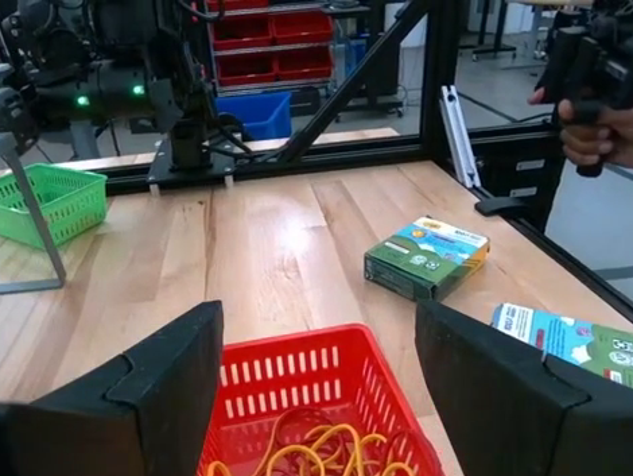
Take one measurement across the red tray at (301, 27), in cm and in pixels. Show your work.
Actual span ~ 52.9 cm
Edges: (271, 30), (331, 25)
Span in the image = sqrt((331 - 271)**2 + (30 - 25)**2) = 60 px
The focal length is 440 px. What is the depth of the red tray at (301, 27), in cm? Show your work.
Depth = focal length * actual span / span in the image = 440 * 52.9 / 60 = 387.9 cm
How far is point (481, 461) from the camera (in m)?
0.08
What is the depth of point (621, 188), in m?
2.43
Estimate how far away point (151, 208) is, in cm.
58.5
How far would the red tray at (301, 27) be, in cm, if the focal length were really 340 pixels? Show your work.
Depth = focal length * actual span / span in the image = 340 * 52.9 / 60 = 299.8 cm
